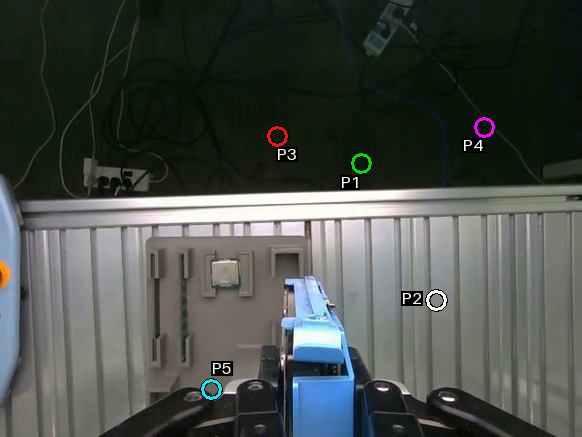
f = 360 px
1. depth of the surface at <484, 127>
Approx. 132.4 cm
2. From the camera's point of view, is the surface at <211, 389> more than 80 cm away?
No
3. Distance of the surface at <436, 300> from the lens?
Approx. 48.1 cm
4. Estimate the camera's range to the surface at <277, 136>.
Approx. 128.8 cm
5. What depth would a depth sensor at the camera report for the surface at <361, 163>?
Approx. 130.5 cm
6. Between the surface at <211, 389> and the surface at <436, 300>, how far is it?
Approx. 31.9 cm
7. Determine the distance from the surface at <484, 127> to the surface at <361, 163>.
Approx. 48.2 cm
